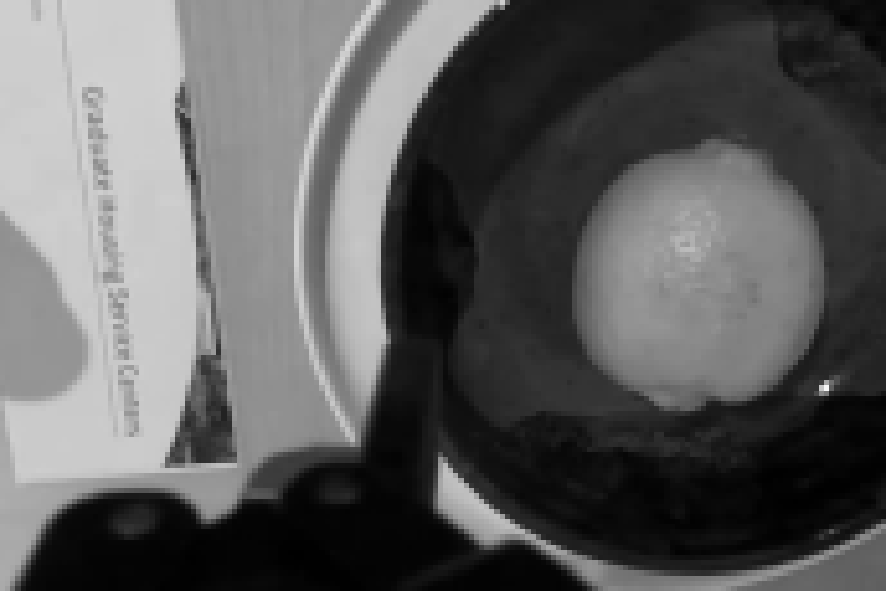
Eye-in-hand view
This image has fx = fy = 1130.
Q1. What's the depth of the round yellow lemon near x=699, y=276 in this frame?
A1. 29.4 centimeters

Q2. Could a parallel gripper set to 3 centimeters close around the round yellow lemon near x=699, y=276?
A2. no

